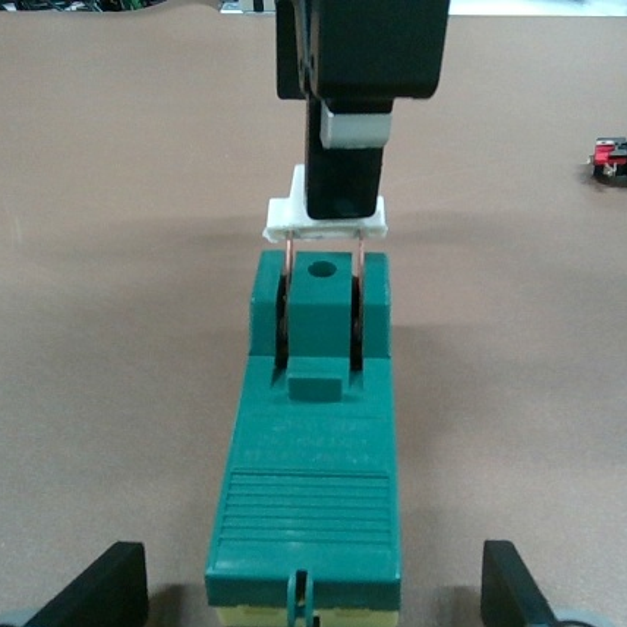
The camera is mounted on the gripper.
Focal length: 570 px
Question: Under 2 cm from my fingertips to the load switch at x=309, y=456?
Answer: no

